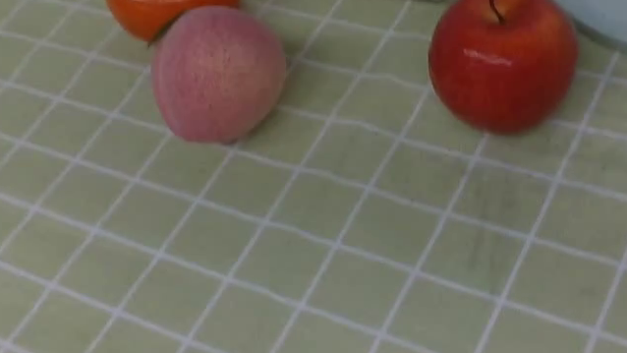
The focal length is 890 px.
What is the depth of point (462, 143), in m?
0.51
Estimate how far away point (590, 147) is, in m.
0.49
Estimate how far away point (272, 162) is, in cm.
53.0
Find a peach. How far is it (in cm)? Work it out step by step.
Pixel: (217, 73)
Opposite edges: (219, 6), (219, 143)
Apparent size = 143 − 6 = 137 px
True size ≈ 7.8 cm
Distance = focal length × true size ÷ apparent size = 890 × 7.8 ÷ 137 = 50.7 cm
